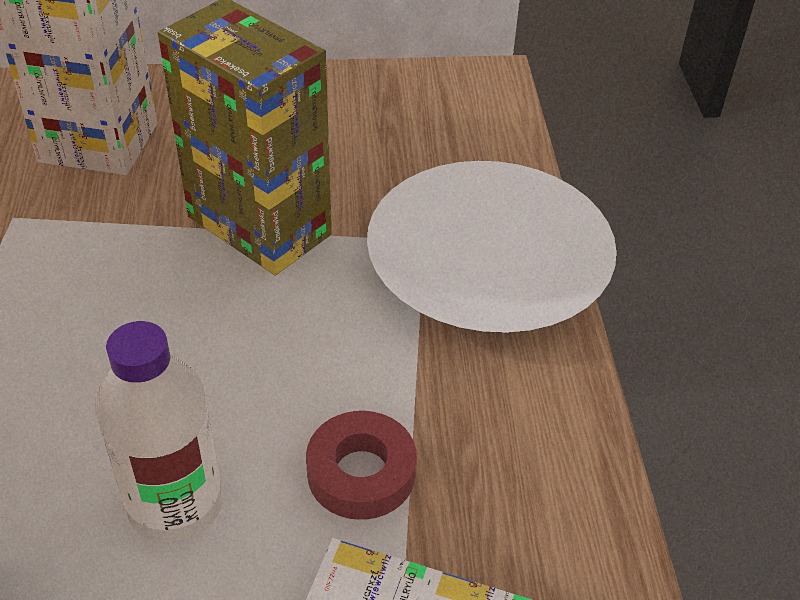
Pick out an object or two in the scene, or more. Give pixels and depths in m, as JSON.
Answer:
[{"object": "bottle", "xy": [158, 436], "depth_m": 0.536}, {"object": "plate", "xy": [491, 246], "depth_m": 0.783}]

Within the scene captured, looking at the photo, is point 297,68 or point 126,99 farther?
point 126,99

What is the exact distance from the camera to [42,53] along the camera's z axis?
0.763 metres

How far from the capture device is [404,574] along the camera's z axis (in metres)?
0.575

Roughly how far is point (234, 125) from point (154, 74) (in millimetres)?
286

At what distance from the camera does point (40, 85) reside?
2.577 feet

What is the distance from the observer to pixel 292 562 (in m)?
0.602

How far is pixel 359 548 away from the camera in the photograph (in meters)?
0.585

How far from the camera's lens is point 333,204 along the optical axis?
2.685 ft

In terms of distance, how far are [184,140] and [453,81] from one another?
0.962 ft

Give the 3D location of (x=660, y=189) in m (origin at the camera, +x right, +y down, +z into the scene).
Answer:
(0.473, -0.201, 1.894)

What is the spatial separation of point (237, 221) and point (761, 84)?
5.466 feet

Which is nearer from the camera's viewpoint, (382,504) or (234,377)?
(382,504)

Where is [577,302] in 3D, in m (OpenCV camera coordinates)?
(0.123, 0.002, 0.723)

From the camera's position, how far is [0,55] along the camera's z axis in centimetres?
104.2

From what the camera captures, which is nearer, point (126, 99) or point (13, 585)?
point (13, 585)

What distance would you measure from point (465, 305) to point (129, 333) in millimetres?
281

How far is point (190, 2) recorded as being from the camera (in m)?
1.016
